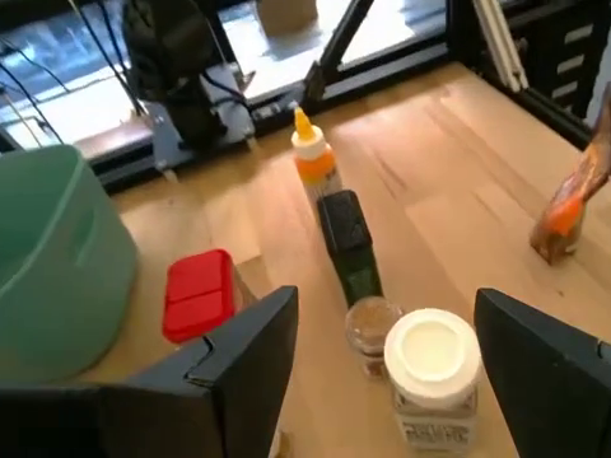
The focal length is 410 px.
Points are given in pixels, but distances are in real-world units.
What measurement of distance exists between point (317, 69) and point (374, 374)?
0.366 metres

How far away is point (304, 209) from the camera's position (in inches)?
16.98

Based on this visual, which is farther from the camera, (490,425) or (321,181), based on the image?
(321,181)

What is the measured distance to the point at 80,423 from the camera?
3.7 cm

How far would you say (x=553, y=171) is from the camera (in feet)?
1.230

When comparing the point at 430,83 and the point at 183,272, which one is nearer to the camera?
the point at 183,272

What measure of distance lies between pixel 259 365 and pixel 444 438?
0.620 ft

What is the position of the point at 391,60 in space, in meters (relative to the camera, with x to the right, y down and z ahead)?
(0.119, -0.233, 0.560)

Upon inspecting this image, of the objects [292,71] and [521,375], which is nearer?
[521,375]

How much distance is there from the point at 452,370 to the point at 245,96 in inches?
17.91

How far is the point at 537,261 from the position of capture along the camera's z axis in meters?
0.317

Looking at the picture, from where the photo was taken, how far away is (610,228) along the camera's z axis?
318 mm

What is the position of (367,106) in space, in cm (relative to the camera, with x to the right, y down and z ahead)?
(8.0, -15.7, 52.4)

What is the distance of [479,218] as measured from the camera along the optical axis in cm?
36.2

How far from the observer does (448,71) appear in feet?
1.747

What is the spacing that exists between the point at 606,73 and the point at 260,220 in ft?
6.420

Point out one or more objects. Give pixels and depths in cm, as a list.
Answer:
- white-capped jar [432,363]: 18.1 cm

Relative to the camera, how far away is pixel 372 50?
1.875 ft
